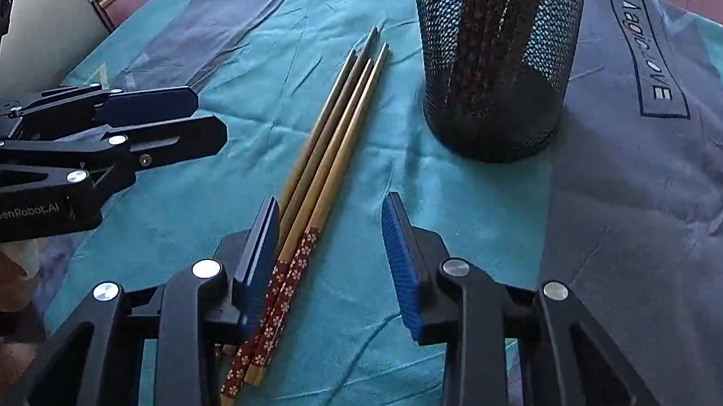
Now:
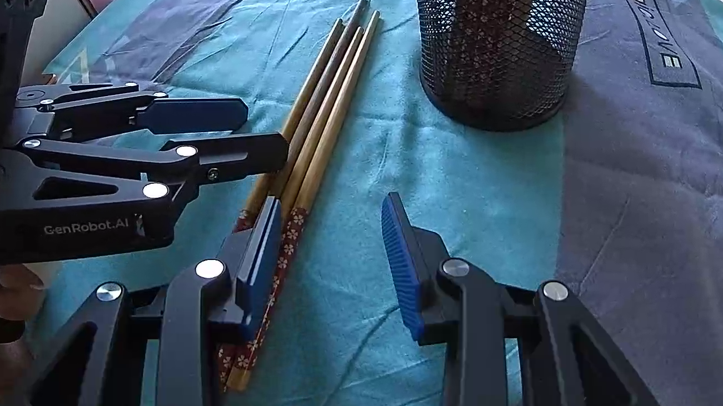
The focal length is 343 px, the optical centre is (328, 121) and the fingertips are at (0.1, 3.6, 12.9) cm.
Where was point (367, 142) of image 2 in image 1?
[374, 169]
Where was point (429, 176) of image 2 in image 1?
[427, 202]
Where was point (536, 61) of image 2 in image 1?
[528, 98]
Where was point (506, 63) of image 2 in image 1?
[501, 100]
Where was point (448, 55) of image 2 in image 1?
[449, 91]
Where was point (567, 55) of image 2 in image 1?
[557, 93]
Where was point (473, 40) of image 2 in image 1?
[471, 79]
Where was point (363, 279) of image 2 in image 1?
[367, 289]
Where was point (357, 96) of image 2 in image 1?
[366, 126]
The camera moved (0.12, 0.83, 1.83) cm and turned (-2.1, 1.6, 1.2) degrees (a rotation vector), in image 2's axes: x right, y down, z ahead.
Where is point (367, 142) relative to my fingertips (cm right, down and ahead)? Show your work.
Match in image 1: (374, 169)
Lens distortion: too large to triangulate
Depth by eye ≈ 15.7 cm
Right of the camera = (x - centre x) × depth / focal length = (367 - 328) × 15.7 / 343 = 1.8 cm
Down from the camera = (y - centre y) × depth / focal length = (142 - 121) × 15.7 / 343 = 1.0 cm
From the fingertips = (right, down, depth) - fingertips = (1.8, 1.0, 15.7) - (0.1, 3.6, 12.9) = (1.7, -2.6, 2.8) cm
Would closing now pinch that exact spot? no
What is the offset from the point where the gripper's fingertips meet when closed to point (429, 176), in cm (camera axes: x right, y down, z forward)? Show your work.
Match in image 1: (427, 202)
Lens distortion: too large to triangulate
Depth by eye ≈ 13.7 cm
Right of the camera ≈ 4.2 cm
Down from the camera ≈ 2.3 cm
From the fingertips = (right, down, depth) - fingertips = (4.2, 2.3, 13.7) - (0.1, 3.6, 12.9) = (4.1, -1.3, 0.8) cm
Would closing now pinch that exact spot? maybe
